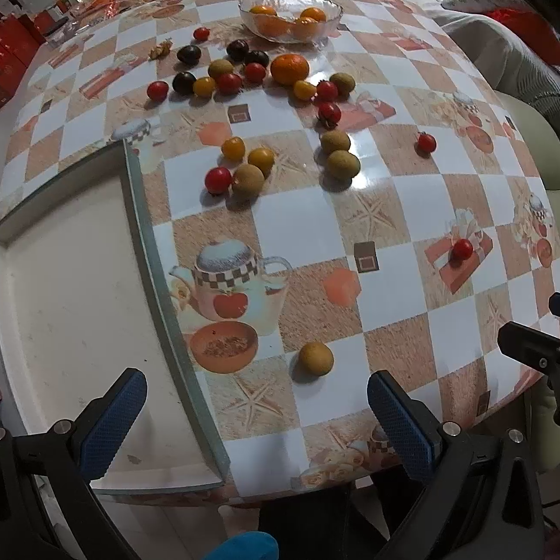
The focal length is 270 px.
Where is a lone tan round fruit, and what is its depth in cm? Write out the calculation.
Position in the image: (316, 356)
Edge pixels: (306, 369), (327, 347)
Span in the image = √((327 - 306)² + (369 - 347)²) = 30 px
Real span ≈ 2.2 cm
Depth = focal length × real span / span in the image = 270 × 2.2 / 30 = 19.8 cm
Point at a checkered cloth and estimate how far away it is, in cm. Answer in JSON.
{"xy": [309, 224], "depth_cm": 20.6}
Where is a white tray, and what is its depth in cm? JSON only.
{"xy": [81, 309], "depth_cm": 20.4}
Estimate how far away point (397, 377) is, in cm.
19.7
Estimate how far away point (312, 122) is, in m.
0.210
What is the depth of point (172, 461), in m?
0.194
